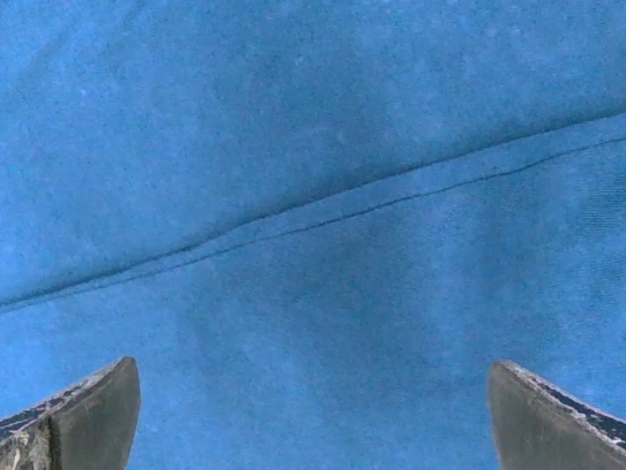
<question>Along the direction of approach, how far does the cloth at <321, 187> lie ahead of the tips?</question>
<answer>Roughly 52 mm ahead of the tips.</answer>
